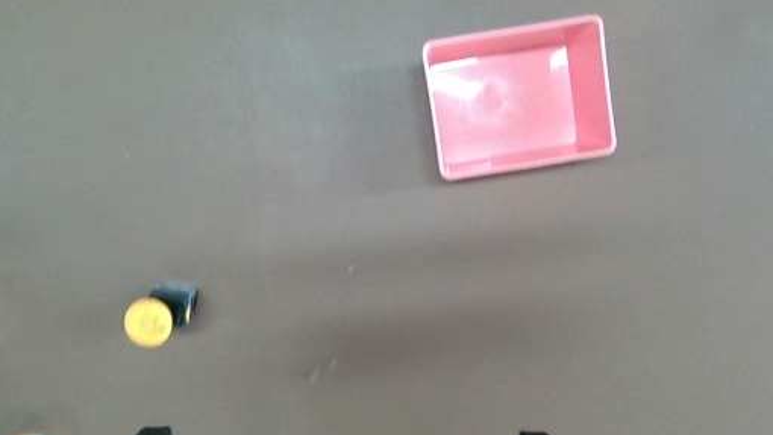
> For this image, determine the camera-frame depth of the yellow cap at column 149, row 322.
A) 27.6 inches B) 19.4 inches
B
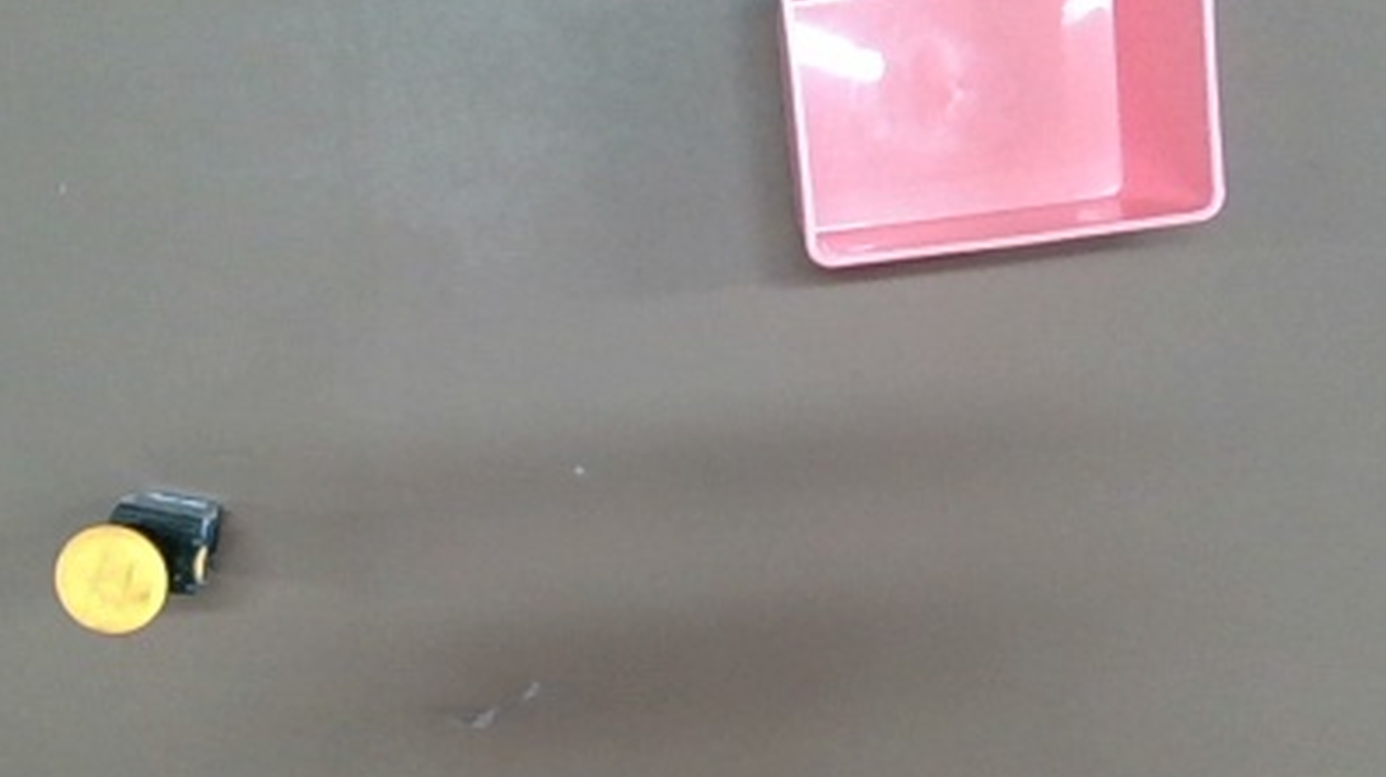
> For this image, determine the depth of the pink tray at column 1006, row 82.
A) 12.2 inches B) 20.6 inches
B
